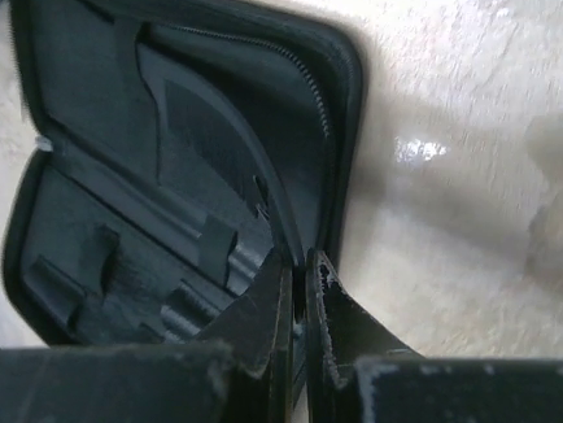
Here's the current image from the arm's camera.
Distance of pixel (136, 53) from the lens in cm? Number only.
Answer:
21.4
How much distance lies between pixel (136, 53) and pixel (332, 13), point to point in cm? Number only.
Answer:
9.7
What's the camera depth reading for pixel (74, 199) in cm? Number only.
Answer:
29.3
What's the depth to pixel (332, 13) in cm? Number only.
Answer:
15.5
